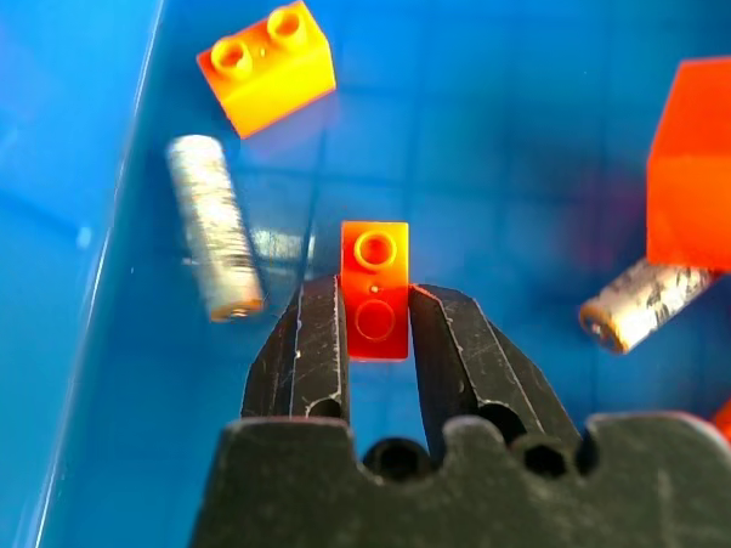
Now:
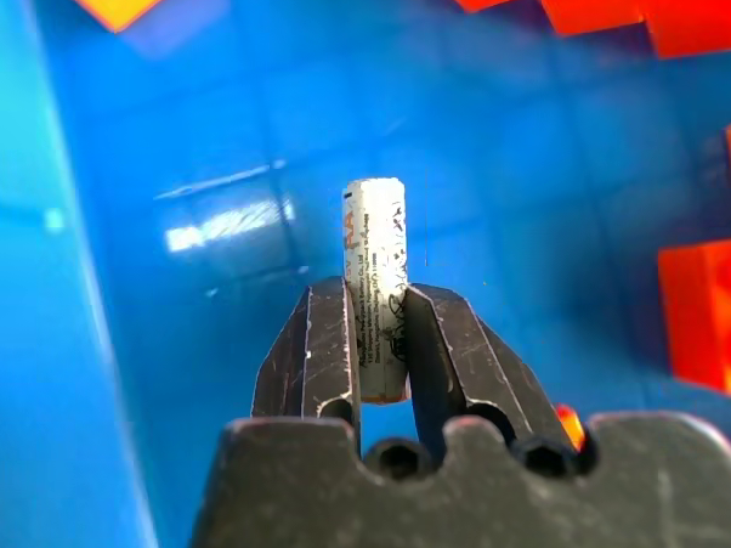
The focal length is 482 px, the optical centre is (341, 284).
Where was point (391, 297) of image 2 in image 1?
moved
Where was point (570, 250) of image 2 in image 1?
hidden
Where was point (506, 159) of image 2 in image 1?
hidden
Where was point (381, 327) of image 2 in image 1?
moved
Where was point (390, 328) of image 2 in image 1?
moved
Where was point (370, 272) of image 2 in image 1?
moved
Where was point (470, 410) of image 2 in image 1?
on the gripper
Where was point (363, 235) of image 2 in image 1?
moved
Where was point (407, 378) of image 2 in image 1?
on the gripper
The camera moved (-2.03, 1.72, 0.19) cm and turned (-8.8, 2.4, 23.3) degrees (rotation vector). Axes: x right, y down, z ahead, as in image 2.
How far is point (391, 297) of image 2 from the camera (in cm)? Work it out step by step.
Same point in image 1: it moved, so can't triangulate
Depth by eye ≈ 9.9 cm
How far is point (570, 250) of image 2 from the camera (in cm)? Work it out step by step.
Same point in image 1: hidden, so can't triangulate
Depth by eye ≈ 14.9 cm
